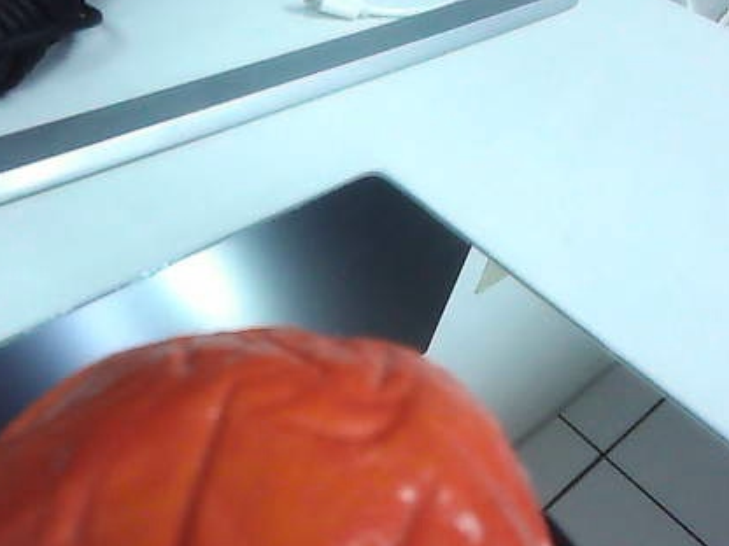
Prompt: For the point at 428,30 and the point at 544,221, how much farther from the camera is the first in inches?
Response: 2.4

Prompt: For the point at 474,119 and the point at 503,310, how much farther from the camera is the first in inches?
Response: 2.8

Prompt: For the point at 533,186 and the point at 197,219, how much farther from the camera is the first in inches?
Response: 1.5

Prompt: Along the viewing direction, how far away is the point at 225,249 in inches?
Response: 8.6

